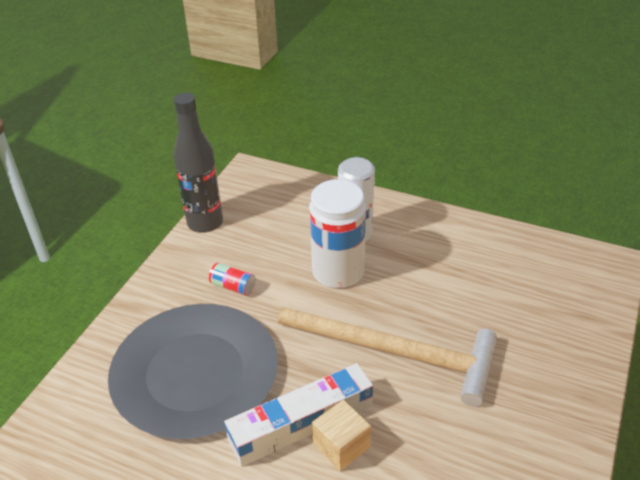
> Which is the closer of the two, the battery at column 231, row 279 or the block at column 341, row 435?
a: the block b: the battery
a
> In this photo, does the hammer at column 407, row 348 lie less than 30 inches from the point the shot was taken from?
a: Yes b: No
b
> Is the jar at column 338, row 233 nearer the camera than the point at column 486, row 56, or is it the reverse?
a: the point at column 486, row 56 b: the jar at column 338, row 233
b
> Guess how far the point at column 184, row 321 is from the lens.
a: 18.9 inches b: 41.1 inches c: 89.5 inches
b
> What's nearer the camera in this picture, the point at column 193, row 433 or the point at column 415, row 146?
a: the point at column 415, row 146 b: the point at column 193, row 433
b
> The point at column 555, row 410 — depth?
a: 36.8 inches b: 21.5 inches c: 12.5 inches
a
